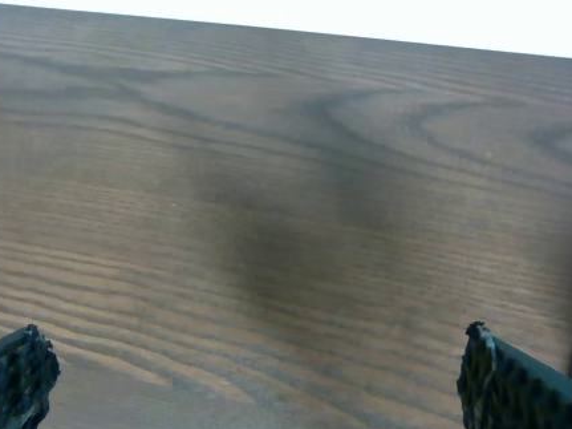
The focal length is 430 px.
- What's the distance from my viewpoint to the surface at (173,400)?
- ~28.7 centimetres
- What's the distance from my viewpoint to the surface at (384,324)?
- ~31.0 centimetres
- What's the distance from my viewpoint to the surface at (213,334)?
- ~30.6 centimetres
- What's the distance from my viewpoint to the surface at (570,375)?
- ~29.7 centimetres
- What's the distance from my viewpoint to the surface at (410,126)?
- ~38.6 centimetres
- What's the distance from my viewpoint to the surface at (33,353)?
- ~8.8 centimetres
